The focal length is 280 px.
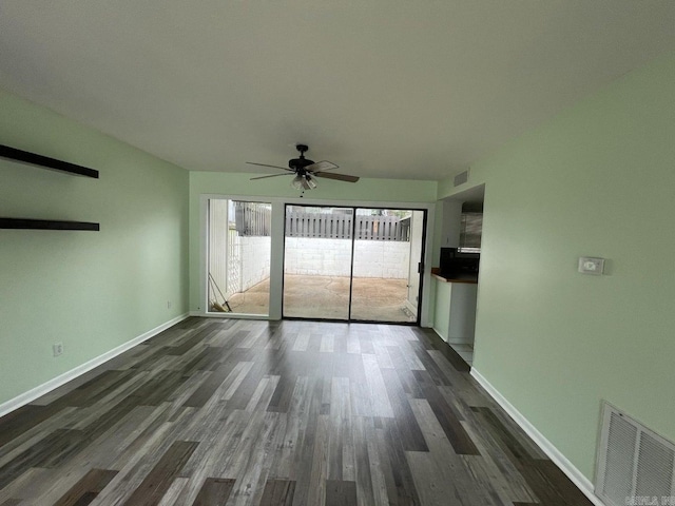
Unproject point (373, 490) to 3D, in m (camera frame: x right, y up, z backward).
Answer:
(0.21, -1.35, -1.58)

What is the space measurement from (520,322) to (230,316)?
414 centimetres

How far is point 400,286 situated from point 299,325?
10.7ft

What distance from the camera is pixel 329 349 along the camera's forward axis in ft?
11.6

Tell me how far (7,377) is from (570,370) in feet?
13.2

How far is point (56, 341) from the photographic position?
8.11ft

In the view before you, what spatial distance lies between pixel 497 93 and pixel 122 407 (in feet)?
11.8

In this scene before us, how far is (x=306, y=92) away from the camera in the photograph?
186cm

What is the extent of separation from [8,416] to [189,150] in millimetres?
2834

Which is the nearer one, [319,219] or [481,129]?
[481,129]

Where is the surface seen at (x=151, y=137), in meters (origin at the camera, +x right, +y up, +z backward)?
(-1.95, 1.21, -2.90)

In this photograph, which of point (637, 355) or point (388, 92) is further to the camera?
point (388, 92)

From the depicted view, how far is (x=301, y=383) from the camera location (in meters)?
2.70

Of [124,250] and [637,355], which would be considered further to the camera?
[124,250]

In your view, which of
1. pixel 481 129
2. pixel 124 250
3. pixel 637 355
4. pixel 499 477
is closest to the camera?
pixel 637 355

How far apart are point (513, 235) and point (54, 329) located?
416 centimetres

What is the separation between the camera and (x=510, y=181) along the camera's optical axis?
2.56 metres

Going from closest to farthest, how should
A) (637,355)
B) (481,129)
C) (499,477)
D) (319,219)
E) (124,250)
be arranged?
1. (637,355)
2. (499,477)
3. (481,129)
4. (124,250)
5. (319,219)

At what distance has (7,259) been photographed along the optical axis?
2084mm

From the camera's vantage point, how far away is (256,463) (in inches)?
68.4

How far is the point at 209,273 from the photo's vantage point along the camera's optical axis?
4.76 m

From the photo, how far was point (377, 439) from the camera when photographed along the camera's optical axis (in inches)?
78.4

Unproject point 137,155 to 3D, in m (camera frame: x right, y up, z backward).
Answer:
(-2.42, 1.18, -3.36)
